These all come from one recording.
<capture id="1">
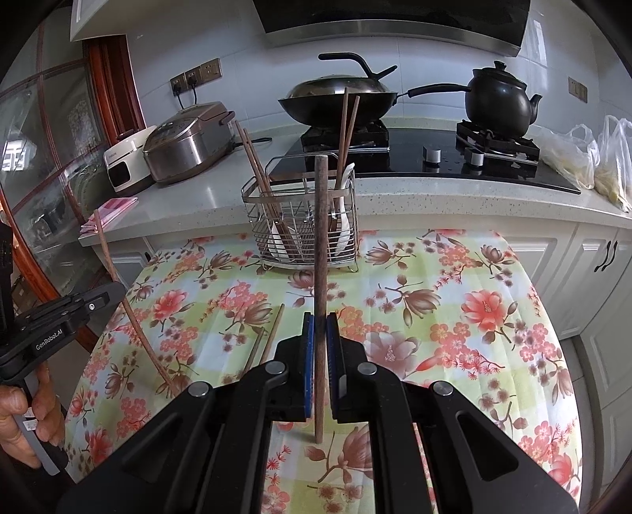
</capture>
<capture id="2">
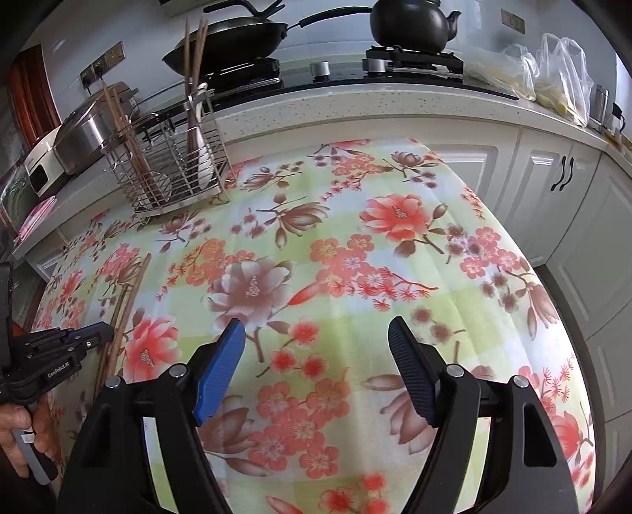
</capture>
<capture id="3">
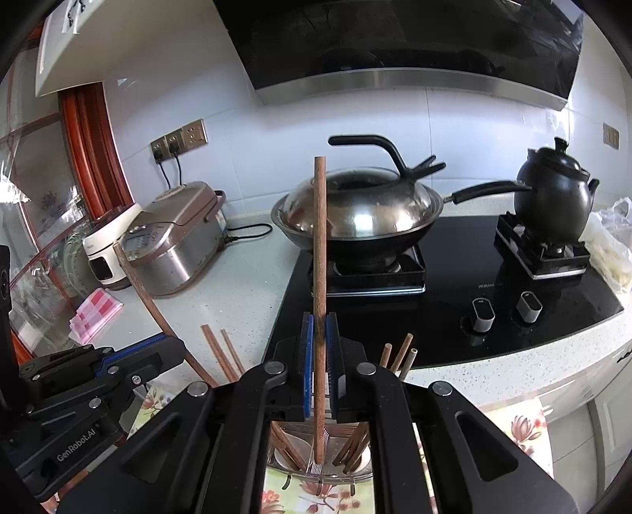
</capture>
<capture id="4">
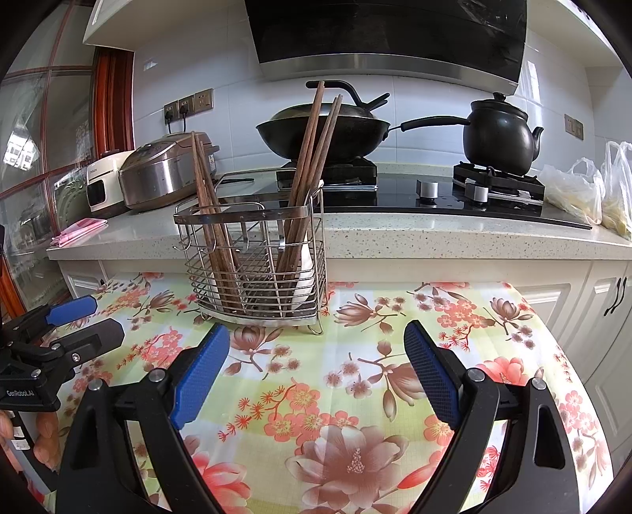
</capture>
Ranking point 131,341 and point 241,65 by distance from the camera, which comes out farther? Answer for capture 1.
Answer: point 241,65
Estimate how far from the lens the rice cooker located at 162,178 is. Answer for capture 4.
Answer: ~21.2 inches
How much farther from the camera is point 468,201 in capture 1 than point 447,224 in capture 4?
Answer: 2.3 inches
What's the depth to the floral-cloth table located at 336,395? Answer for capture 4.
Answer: ~7.6 inches
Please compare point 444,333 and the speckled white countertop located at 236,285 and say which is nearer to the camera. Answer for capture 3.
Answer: point 444,333
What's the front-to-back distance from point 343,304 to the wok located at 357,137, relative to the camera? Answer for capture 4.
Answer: ~4.2 inches
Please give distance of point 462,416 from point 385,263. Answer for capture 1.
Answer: ~14.0 inches
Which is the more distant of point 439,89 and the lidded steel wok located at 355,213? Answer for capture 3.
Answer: point 439,89
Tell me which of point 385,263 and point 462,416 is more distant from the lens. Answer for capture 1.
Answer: point 385,263
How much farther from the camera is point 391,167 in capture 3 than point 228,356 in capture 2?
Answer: 22.4 inches
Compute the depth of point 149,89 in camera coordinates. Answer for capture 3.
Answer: ~21.8 inches
